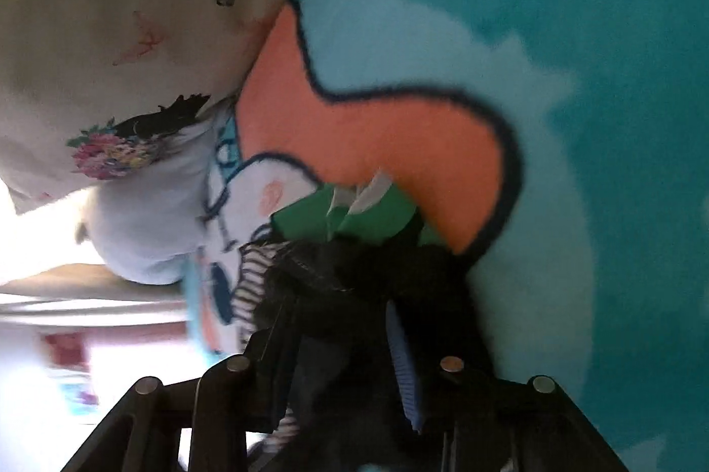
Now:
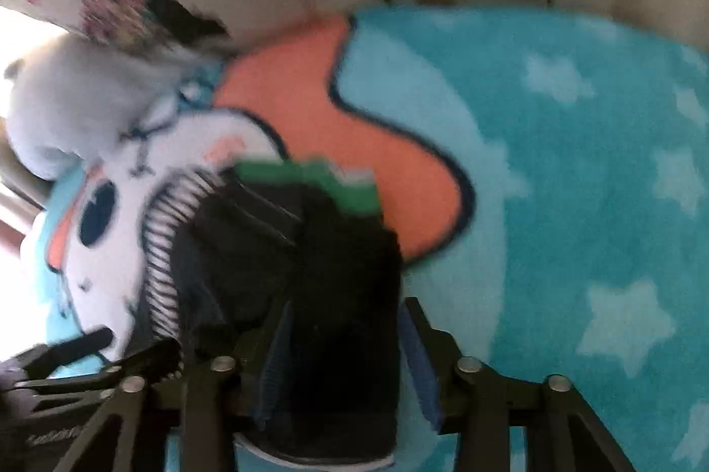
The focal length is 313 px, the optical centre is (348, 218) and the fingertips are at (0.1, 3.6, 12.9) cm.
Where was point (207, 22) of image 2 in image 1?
[179, 105]
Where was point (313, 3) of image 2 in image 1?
[245, 17]
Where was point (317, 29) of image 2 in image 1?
[275, 32]
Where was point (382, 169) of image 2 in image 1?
[402, 149]
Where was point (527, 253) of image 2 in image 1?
[606, 181]
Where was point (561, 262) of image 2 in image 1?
[656, 180]
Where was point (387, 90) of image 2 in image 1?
[362, 52]
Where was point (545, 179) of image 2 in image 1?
[585, 59]
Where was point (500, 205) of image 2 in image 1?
[547, 125]
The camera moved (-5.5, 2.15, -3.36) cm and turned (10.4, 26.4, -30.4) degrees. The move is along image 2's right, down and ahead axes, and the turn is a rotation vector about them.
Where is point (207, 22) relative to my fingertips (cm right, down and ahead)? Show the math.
Match in image 1: (179, 105)
Lens distortion: too large to triangulate
Estimated depth ≈ 21.7 cm
Right of the camera ≈ -12.6 cm
Down from the camera ≈ -17.5 cm
Offset = (right, down, depth) − fingertips = (-12.6, -17.5, 21.7) − (0.1, 3.6, 12.9) = (-12.7, -21.1, 8.8) cm
Would the fingertips close on that exact spot? no
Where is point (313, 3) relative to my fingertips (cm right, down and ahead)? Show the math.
Match in image 1: (245, 17)
Lens distortion: too large to triangulate
Estimated depth ≈ 22.9 cm
Right of the camera ≈ -3.1 cm
Down from the camera ≈ -19.2 cm
Offset = (right, down, depth) − fingertips = (-3.1, -19.2, 22.9) − (0.1, 3.6, 12.9) = (-3.2, -22.8, 10.0) cm
Would the fingertips close on that exact spot? no
